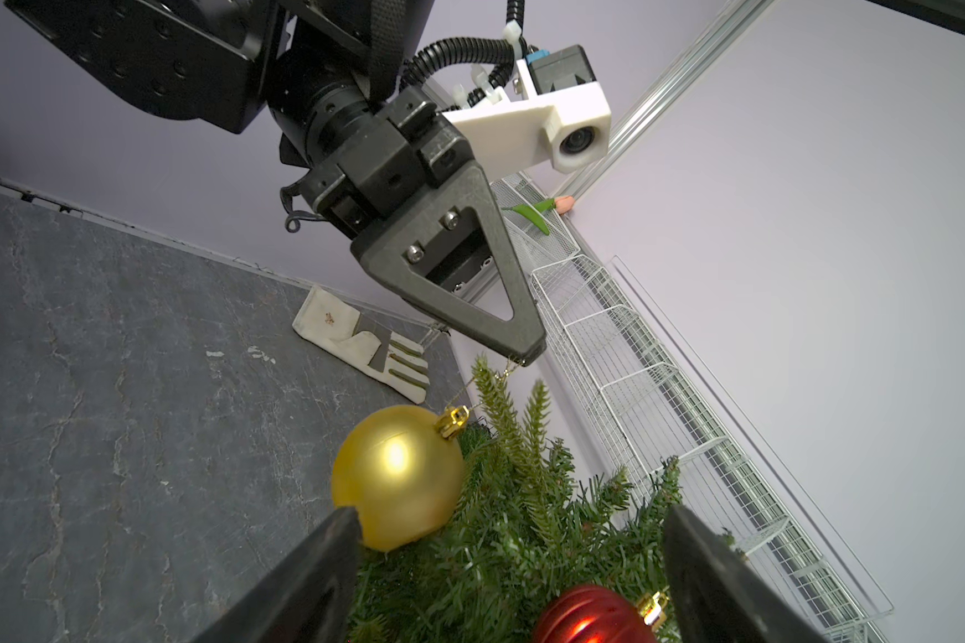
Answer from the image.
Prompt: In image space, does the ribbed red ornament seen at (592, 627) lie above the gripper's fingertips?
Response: No.

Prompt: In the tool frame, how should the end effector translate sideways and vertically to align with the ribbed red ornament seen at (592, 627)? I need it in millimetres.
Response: 33 millimetres to the right, 86 millimetres down.

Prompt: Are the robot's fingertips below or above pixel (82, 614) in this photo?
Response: Above.

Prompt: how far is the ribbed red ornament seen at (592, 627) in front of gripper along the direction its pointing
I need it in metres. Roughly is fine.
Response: Approximately 0.02 metres.

